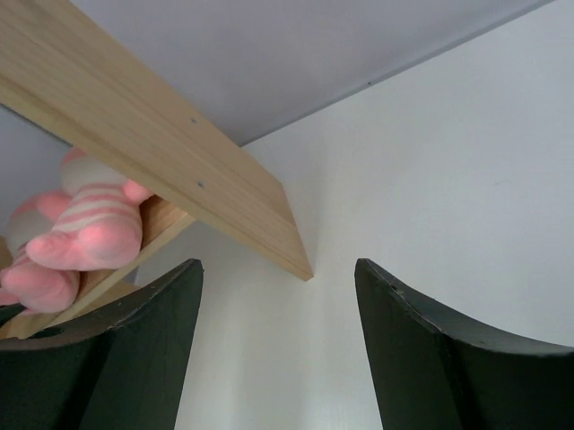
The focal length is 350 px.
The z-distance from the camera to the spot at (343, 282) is 17.9 in.
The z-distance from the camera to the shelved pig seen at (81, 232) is 12.9 in.
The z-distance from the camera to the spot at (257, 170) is 21.8 in.
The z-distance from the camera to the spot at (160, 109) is 15.5 in.
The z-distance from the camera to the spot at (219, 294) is 23.2 in.
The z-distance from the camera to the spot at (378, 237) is 17.9 in.
